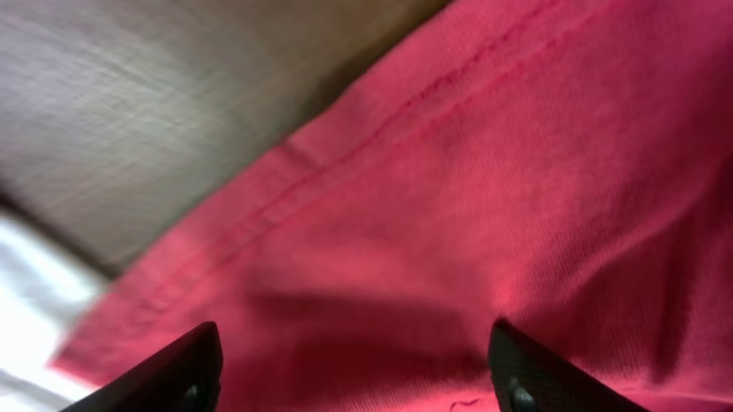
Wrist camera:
The distance from the camera to pixel 288,24 is 6.2 cm.
The camera sees pixel 574,212 at a depth of 8.1 cm.
The estimated depth of pixel 475,324 from the camera is 10.1 cm.
When pixel 237,335 and pixel 683,231 are compared by distance to the camera, the closer is pixel 683,231.
Relative to the camera, pixel 399,39 sits at a depth of 6.2 cm.
The real-world distance between pixel 237,335 and pixel 641,42 is approximately 11.6 cm.
The estimated depth of pixel 641,42 from the camera is 6.2 cm.
